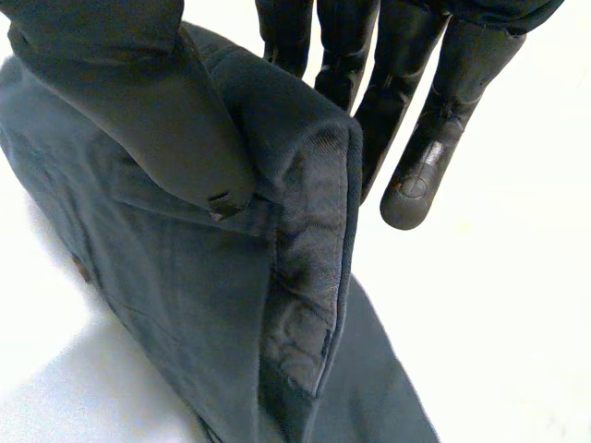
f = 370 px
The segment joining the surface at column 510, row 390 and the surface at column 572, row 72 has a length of 557 mm.
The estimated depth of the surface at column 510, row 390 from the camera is 668 mm.
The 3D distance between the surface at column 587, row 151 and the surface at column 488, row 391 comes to 420 mm.
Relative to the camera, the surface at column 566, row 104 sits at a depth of 560 mm.
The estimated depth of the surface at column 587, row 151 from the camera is 563 mm.
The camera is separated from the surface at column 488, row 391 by 609 mm.
